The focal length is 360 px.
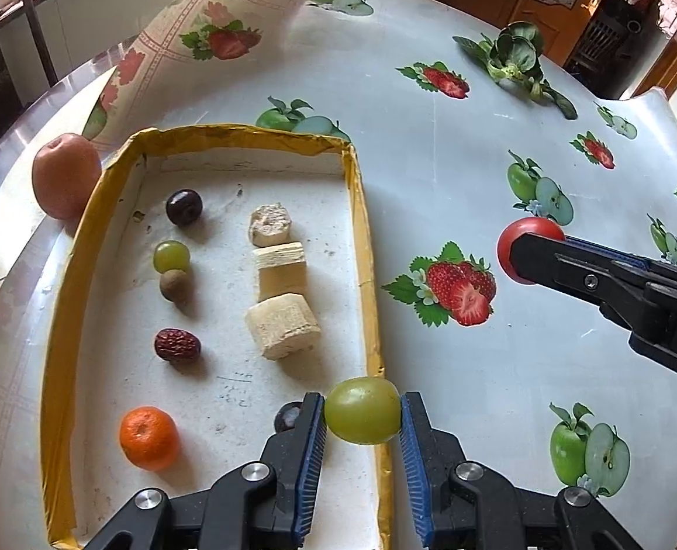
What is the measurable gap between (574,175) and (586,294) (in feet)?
1.16

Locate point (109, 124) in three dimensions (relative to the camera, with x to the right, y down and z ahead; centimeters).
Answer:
(-23.5, -16.0, 29.2)

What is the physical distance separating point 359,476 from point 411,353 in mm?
88

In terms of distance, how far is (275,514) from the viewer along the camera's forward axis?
6.8 centimetres

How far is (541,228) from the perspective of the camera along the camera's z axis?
0.14 m

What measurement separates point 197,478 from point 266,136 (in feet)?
0.82

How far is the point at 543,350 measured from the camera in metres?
0.24

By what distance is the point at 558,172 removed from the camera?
358mm

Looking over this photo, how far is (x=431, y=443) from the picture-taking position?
90mm

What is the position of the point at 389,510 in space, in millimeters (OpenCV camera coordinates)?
(24, 117, 150)

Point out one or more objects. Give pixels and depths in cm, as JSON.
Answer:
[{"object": "red date", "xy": [178, 345], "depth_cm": 19.6}, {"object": "fruit-print tablecloth", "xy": [494, 173], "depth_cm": 33.3}, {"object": "smaller green grape", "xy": [170, 255], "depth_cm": 22.3}, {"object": "yellow-edged tray", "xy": [368, 255], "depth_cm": 22.0}, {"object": "peach-coloured apple", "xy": [65, 176], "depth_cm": 22.2}, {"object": "dark grape", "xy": [183, 205], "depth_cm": 24.2}]

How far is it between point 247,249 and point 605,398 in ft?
1.02

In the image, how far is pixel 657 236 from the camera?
35.0 cm

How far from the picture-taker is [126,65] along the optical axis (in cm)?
27.7

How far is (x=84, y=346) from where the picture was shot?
18.7 centimetres

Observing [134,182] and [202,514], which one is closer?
[202,514]

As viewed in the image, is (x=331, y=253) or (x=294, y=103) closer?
(x=331, y=253)
